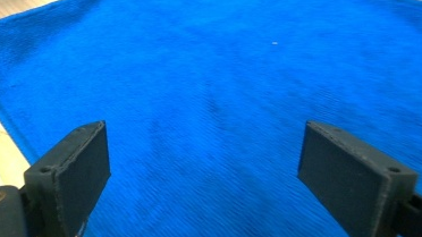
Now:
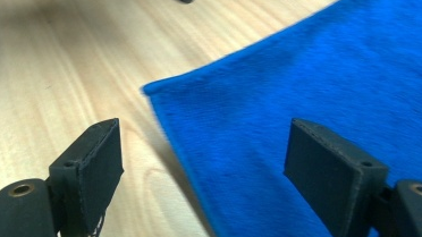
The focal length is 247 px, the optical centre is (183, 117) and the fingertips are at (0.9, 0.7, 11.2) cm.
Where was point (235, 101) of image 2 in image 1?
[26, 45]
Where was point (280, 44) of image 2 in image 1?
[60, 8]
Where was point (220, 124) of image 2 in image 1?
[14, 60]
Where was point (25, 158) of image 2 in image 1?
out of view
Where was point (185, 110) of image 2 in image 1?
out of view
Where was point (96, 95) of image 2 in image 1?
out of view
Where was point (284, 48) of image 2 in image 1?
[64, 10]
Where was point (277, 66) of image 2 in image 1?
[63, 22]
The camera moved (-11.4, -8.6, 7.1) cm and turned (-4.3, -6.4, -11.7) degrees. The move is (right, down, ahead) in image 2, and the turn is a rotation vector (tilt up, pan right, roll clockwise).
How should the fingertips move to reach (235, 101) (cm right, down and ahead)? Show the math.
Match in image 1: (26, 45)
Lens distortion: small
Corrected for the turn = (26, 45) rotated by (4.3, 6.4, 11.7) degrees = (77, 2)
Shift in x = 77 - 235 = -158 px
Pixels from centre = 77 - 183 = -106 px
Depth = (focal length * move right - pixels from centre * move ahead) / shift = (247 * (-11.4) - (-106) * 7.1) / (-158) = (-2815.8 - (-752.6)) / (-158) = -2063.2 / (-158) = 13.1 cm
Right of the camera = (x - centre x) * depth / focal length = (235 - 183) * 13.1 / 247 = 2.8 cm
Down from the camera = (y - centre y) * depth / focal length = (101 - 117) * 13.1 / 247 = -0.8 cm
Offset = (right, down, depth) - fingertips = (2.8, -0.8, 13.1) - (0.9, 0.7, 11.2) = (1.9, -1.5, 1.9) cm
Between the fingers? no
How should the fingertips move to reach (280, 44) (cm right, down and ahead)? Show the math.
Match in image 1: (60, 8)
Lens distortion: small
Corrected for the turn = (60, 8) rotated by (4.3, 6.4, 11.7) degrees = (114, -30)
Shift in x = 114 - 280 = -166 px
Pixels from centre = 114 - 183 = -69 px
Depth = (focal length * move right - pixels from centre * move ahead) / shift = (247 * (-11.4) - (-69) * 7.1) / (-166) = (-2815.8 - (-489.9)) / (-166) = -2325.9 / (-166) = 14.0 cm
Right of the camera = (x - centre x) * depth / focal length = (280 - 183) * 14.0 / 247 = 5.5 cm
Down from the camera = (y - centre y) * depth / focal length = (44 - 117) * 14.0 / 247 = -4.1 cm
Offset = (right, down, depth) - fingertips = (5.5, -4.1, 14.0) - (0.9, 0.7, 11.2) = (4.6, -4.8, 2.8) cm
Between the fingers? no
